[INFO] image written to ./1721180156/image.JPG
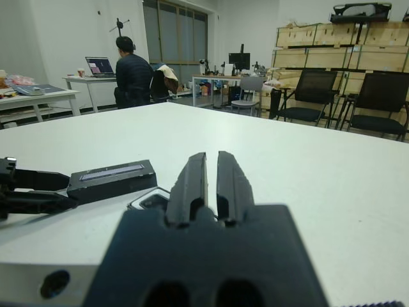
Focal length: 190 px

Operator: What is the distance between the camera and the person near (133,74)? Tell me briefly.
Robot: It's roughly 85.7 inches from the lens.
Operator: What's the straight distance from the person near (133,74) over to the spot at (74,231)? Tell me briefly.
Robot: Just about 93.5 inches.
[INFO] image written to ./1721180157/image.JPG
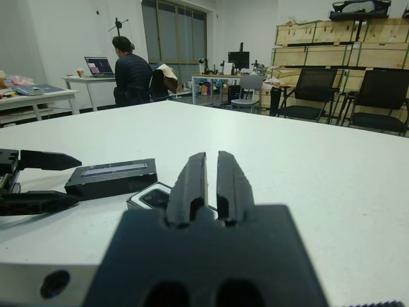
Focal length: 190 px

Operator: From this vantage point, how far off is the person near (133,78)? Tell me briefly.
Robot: The camera is 86.6 inches from the person near (133,78).
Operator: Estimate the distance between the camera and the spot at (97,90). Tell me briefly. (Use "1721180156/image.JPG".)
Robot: Depth: 126.8 inches.
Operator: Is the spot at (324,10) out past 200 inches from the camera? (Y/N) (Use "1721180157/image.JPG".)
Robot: N
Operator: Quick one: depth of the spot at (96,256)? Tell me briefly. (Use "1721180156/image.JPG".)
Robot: 7.4 inches, roughly.
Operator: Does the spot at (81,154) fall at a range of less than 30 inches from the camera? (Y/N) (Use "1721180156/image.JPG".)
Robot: Y
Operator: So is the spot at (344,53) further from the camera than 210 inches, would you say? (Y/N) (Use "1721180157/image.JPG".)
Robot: N
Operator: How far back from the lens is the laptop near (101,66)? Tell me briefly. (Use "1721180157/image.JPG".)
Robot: I'd estimate 113.1 inches.
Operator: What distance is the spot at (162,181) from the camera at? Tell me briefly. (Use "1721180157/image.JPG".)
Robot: Looks like 11.6 inches.
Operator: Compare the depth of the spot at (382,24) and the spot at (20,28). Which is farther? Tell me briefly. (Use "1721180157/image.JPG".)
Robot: The spot at (20,28) is further.
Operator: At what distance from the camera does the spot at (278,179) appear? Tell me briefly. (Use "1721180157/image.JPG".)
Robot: Close to 11.9 inches.
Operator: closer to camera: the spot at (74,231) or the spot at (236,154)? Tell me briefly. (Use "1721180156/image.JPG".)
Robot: That would be the spot at (74,231).
